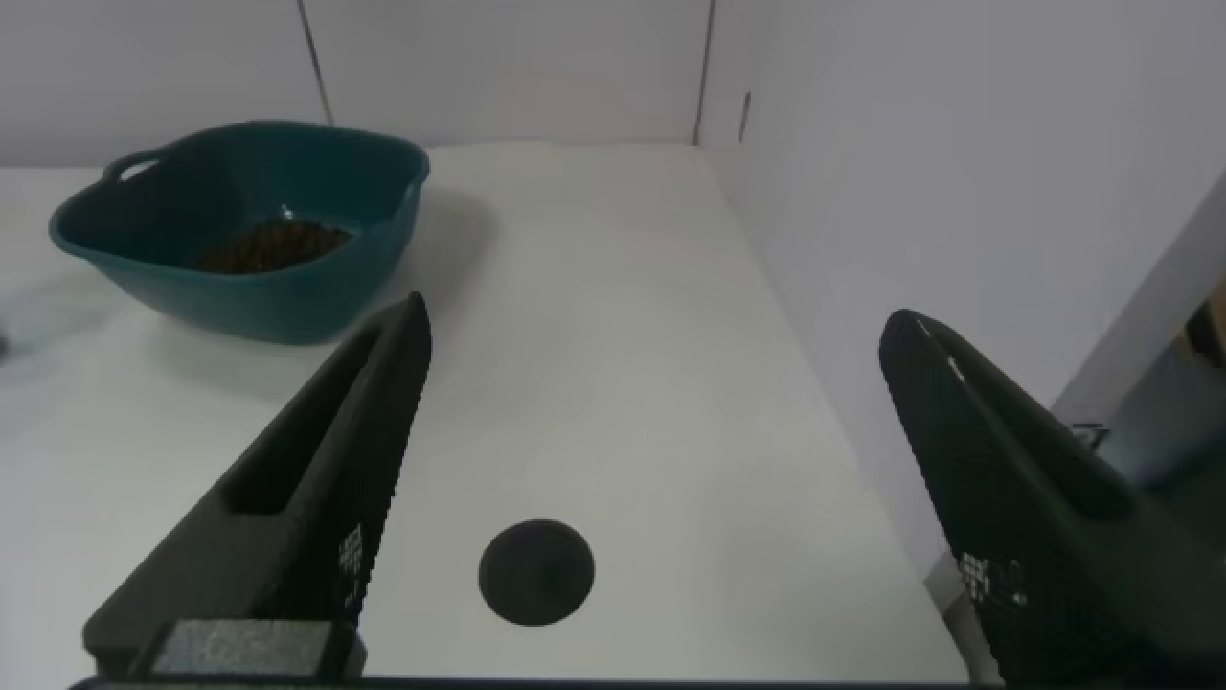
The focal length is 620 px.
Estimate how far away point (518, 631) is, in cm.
29.8
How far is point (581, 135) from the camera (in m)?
0.705
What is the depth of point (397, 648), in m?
0.288
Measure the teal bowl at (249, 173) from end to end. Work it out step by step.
Real span ≈ 21.5 cm
Edges: (79, 192), (401, 252)
Apparent span = √((401 − 79)² + (252 − 192)²) = 328 px
